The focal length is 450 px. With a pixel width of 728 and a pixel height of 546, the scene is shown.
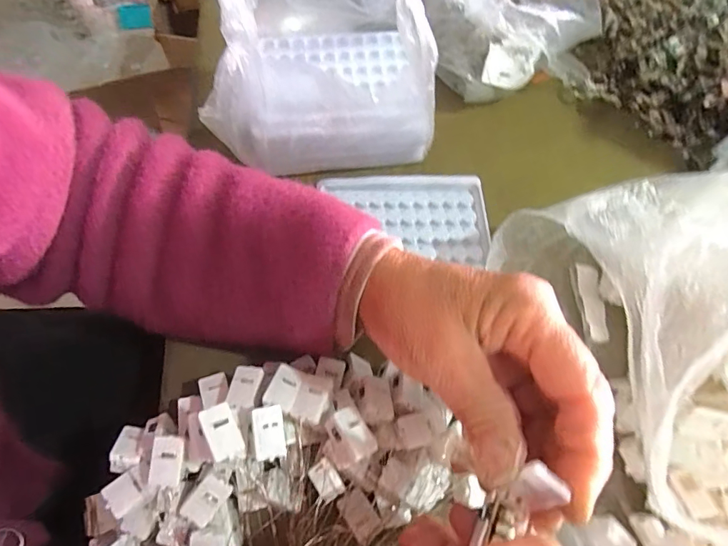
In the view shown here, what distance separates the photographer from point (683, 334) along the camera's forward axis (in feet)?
0.752

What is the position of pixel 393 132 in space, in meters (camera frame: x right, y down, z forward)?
(0.020, -0.100, 0.327)

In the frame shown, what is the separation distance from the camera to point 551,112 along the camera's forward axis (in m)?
0.414

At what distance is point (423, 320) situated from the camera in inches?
8.01

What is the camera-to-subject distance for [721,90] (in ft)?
1.262

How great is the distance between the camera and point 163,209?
0.818 ft

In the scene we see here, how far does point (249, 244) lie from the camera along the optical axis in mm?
237

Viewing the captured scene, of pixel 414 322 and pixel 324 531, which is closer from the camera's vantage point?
pixel 414 322

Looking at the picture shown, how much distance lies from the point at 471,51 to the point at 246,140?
0.196 meters

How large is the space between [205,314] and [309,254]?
86mm

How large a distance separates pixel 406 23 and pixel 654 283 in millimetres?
187

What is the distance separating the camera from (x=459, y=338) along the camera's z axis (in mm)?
199

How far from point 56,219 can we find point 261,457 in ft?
0.575

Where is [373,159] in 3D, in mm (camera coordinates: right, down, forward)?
(6, -89, 358)

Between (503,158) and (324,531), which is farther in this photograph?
(503,158)

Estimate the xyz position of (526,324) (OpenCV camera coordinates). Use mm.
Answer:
(66, 21, 195)

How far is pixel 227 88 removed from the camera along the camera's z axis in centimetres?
30.7

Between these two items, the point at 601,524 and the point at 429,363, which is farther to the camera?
the point at 601,524

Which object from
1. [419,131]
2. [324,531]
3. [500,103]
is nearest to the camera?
[324,531]

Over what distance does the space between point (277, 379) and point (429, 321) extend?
0.103 metres

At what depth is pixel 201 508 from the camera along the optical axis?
24.1 cm

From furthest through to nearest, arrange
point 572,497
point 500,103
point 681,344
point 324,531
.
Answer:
point 500,103, point 324,531, point 681,344, point 572,497

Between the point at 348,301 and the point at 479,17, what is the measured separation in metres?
0.252
